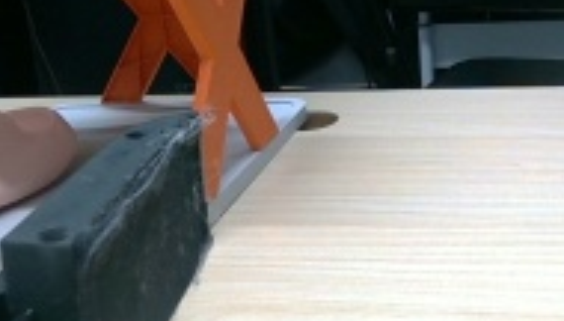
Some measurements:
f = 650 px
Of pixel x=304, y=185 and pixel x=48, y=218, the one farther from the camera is pixel x=304, y=185.
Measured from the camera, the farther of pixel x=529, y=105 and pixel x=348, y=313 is pixel x=529, y=105.
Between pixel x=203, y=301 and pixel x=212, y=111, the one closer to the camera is pixel x=203, y=301.
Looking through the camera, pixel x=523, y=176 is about 37 centimeters away.
